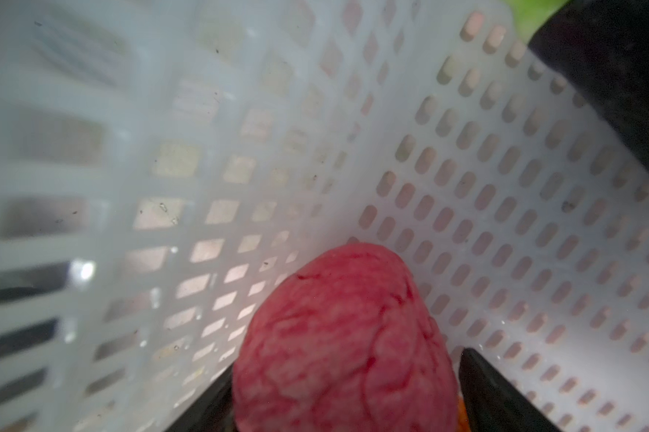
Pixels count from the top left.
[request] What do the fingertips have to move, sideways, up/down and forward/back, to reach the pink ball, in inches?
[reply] Left by 0.3 in, up by 1.3 in, back by 0.7 in
